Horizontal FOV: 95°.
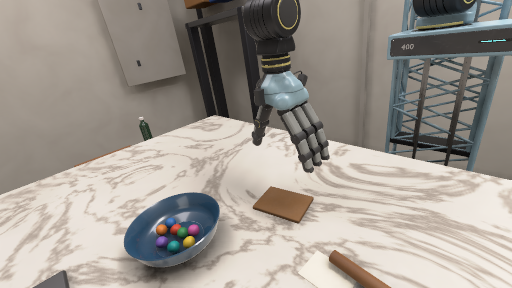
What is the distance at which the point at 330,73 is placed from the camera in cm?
204.4

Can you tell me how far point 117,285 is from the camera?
16.75 inches

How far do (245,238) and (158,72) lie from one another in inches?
97.82

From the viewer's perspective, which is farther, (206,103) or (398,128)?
(206,103)

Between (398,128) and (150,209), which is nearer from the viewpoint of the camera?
(150,209)

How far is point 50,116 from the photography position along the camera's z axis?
2.120 meters

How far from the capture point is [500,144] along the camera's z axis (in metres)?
1.427

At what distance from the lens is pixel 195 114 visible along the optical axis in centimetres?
311.8

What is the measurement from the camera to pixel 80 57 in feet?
7.145

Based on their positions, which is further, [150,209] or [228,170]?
[228,170]

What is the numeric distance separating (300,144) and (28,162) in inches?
104.88

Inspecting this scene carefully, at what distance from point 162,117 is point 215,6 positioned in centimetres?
136.4

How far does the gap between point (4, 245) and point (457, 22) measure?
1.375m

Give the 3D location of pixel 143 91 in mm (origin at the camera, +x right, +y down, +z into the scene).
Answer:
(-1253, -585, 2615)

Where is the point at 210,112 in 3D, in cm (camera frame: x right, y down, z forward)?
(-52.8, -36.5, 272.2)

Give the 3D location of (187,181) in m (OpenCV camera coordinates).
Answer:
(-0.211, 0.116, 0.723)

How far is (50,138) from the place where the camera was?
2.152 meters

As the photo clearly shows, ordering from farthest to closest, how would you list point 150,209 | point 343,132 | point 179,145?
point 343,132 > point 179,145 > point 150,209

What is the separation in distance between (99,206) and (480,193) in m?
0.944

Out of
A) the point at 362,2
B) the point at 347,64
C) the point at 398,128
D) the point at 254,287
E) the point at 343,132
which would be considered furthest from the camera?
the point at 343,132

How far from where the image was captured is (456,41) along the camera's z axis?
2.227 feet

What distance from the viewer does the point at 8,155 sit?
6.520 ft

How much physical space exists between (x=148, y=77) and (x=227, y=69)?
99.2cm
